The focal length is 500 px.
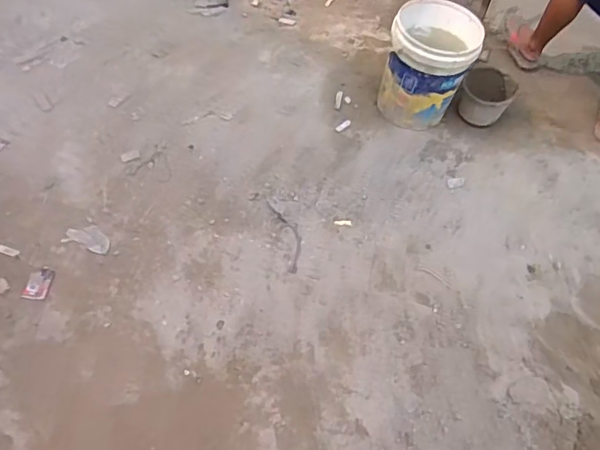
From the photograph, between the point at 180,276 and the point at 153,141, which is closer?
the point at 180,276

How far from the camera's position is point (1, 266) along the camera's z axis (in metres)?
1.630

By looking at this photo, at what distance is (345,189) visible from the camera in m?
1.774

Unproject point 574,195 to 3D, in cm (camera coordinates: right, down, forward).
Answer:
(94.3, -10.0, 169.4)

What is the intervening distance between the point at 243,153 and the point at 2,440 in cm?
114.5

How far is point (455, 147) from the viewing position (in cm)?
181.5

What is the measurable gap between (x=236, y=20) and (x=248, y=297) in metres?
1.269

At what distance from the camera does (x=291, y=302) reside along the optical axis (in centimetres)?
161.4

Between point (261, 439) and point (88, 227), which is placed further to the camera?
point (88, 227)

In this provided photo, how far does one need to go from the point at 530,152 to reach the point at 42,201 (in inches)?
68.64

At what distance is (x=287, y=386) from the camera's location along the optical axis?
1.482 metres

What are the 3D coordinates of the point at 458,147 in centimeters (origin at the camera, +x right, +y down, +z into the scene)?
(58.0, -28.3, 181.5)

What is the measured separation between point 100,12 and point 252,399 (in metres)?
1.764

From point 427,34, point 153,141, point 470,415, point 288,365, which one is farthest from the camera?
point 153,141

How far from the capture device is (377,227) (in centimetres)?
171.0

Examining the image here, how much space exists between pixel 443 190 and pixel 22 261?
142.9 centimetres

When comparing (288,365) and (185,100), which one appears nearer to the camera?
(288,365)

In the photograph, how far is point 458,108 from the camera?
1.883 meters

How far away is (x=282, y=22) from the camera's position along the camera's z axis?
7.127 ft

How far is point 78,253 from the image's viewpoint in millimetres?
1668

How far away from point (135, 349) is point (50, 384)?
0.246 metres

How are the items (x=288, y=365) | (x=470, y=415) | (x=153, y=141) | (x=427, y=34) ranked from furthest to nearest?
(x=153, y=141) > (x=427, y=34) > (x=288, y=365) > (x=470, y=415)

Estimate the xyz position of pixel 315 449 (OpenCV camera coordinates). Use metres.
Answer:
(0.045, 0.632, 1.396)
